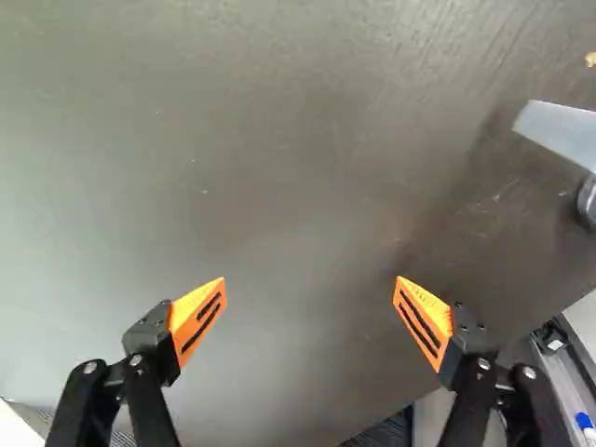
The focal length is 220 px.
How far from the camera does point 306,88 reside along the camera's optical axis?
0.149 m

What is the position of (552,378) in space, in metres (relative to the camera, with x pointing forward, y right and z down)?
(0.422, 0.502, 0.294)

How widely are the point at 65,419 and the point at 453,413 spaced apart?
0.148m

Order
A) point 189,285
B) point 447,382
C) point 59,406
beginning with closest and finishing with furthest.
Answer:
point 59,406 < point 447,382 < point 189,285

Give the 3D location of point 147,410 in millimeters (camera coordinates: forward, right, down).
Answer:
(83, -61, 68)

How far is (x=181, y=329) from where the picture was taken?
4.88 inches

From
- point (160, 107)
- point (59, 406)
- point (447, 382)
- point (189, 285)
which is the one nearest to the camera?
point (59, 406)

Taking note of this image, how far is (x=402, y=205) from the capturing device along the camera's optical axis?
0.588 ft

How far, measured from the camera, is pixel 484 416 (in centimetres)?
8.1

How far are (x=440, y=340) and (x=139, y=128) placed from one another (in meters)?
0.247

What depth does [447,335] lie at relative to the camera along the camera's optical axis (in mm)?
116

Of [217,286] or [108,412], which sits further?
[217,286]

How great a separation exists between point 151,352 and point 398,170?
19.2cm

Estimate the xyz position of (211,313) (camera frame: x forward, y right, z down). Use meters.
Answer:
(0.165, -0.070, 0.060)

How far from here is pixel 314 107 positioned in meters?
0.154

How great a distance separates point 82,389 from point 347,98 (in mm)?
209

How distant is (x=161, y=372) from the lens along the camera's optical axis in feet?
0.361

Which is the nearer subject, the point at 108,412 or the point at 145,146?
the point at 108,412

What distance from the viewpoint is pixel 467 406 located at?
3.35 inches

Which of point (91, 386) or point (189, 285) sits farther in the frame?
point (189, 285)

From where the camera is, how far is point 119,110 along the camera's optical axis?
160 mm

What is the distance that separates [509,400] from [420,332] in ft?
0.164
